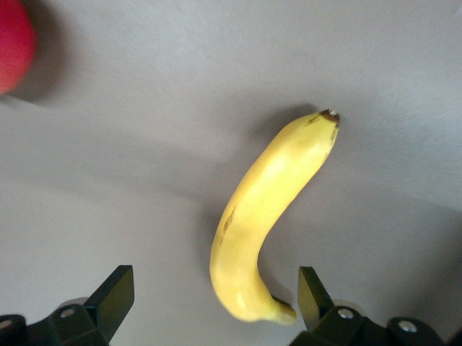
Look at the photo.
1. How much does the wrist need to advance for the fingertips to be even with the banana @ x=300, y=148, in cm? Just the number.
2.1
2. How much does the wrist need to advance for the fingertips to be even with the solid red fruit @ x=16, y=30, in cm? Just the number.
1.9
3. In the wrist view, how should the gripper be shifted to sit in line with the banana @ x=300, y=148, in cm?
right: 5.3 / up: 7.9
